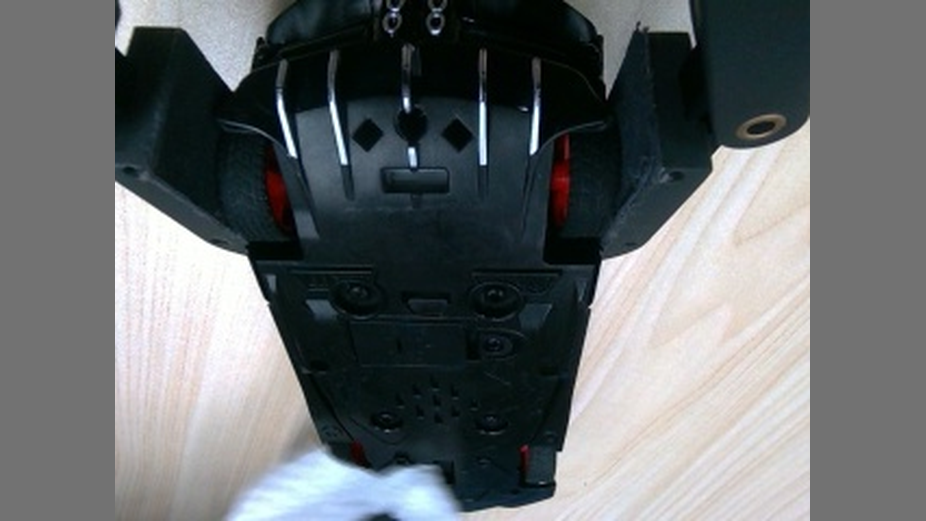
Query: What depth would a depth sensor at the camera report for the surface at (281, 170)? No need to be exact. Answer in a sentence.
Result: In this image, the depth of the surface at (281, 170) is roughly 0.07 metres.
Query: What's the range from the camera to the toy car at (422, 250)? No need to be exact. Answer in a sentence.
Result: Looking through the camera, the toy car at (422, 250) is about 0.08 metres away.
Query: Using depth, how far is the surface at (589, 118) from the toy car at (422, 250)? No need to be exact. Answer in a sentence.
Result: Measured in 3D, the distance from the surface at (589, 118) to the toy car at (422, 250) is 0.03 metres.
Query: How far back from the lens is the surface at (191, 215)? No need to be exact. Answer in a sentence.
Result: In camera coordinates, the surface at (191, 215) has a depth of 0.08 metres.
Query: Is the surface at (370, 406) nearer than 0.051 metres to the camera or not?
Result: No
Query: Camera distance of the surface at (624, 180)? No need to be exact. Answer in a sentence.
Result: Looking through the camera, the surface at (624, 180) is about 0.07 metres away.
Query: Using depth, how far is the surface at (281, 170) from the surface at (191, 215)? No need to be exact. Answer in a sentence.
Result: The surface at (281, 170) and the surface at (191, 215) sit about 0.02 metres from each other.
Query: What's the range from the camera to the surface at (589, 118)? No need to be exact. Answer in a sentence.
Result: By my estimate, the surface at (589, 118) is 0.07 metres from the camera.
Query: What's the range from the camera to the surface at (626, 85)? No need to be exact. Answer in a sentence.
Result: The scene depth at the surface at (626, 85) is 0.07 metres.
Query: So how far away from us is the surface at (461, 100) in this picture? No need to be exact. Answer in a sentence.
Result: The surface at (461, 100) sits 0.06 metres from the camera.
